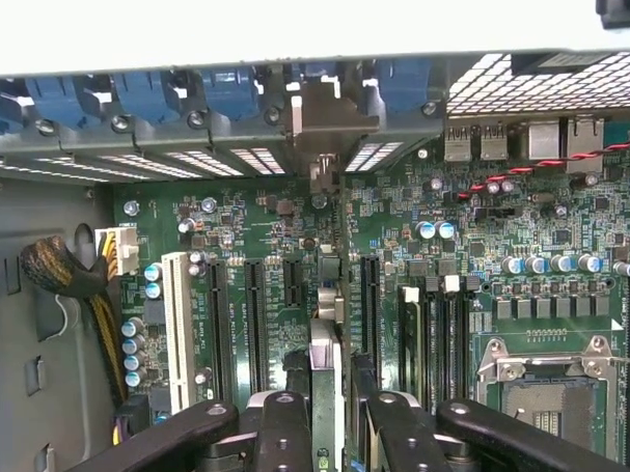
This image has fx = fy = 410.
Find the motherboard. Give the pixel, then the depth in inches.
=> (560, 237), 8.6 in
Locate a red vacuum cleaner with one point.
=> Not found
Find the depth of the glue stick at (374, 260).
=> No glue stick in this image
